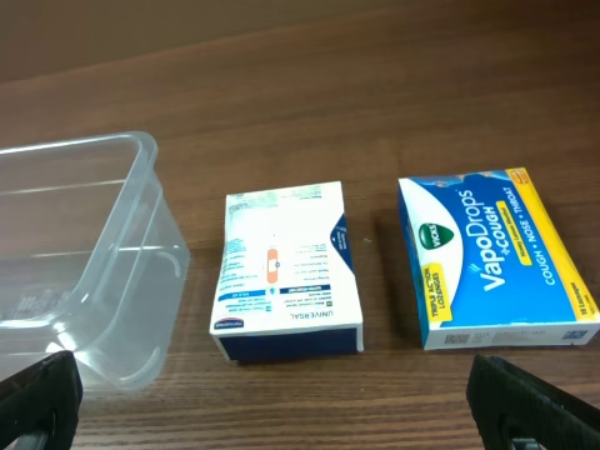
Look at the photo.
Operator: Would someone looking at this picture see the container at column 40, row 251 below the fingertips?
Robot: No.
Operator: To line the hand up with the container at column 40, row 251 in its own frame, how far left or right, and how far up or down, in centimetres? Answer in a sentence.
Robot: Shift 20.2 cm left and 8.7 cm down.
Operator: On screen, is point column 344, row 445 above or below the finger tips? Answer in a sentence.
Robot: Point column 344, row 445 appears below the finger tips in the picture.
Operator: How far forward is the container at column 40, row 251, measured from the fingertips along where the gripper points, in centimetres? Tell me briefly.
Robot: Approximately 21.8 cm.
